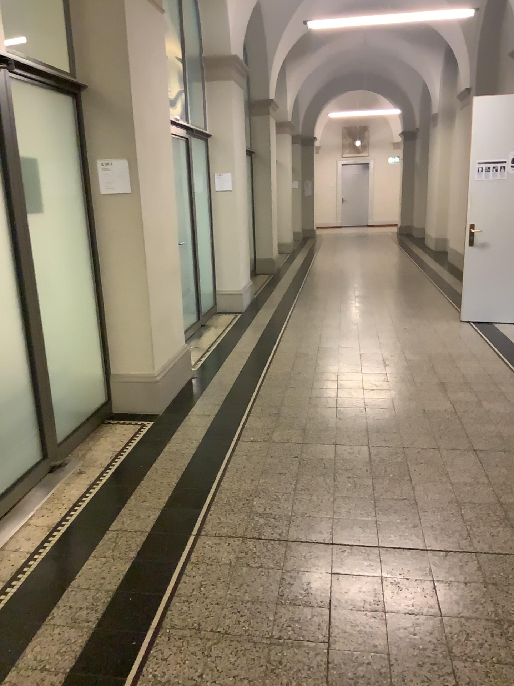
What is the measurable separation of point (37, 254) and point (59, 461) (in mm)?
1178

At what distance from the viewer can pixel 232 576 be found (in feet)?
7.57

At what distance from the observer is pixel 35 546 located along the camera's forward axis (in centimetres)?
253

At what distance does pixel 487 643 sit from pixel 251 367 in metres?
3.21

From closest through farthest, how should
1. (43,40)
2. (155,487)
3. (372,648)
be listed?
(372,648), (155,487), (43,40)

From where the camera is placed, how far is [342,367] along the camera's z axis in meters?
4.86

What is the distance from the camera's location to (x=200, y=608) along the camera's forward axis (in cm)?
213

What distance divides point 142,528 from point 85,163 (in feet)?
7.62

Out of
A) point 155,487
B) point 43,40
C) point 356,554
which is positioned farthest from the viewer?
point 43,40

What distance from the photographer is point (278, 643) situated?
1.95 metres

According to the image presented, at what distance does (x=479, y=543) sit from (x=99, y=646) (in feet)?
5.21

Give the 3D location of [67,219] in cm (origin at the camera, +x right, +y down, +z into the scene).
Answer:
(-115, -71, 347)

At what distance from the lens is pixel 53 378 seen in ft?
10.8

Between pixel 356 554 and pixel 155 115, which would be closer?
pixel 356 554

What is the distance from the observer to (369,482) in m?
3.00

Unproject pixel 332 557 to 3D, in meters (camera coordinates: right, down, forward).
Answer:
(0.32, 0.94, 2.40)

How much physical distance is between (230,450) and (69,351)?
1176 millimetres

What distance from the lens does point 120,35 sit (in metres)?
3.54

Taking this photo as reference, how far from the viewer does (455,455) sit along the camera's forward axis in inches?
128

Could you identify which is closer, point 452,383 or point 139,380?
point 139,380

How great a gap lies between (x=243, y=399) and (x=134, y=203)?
5.26ft

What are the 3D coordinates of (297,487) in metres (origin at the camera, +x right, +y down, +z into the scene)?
(0.22, 0.80, 2.98)
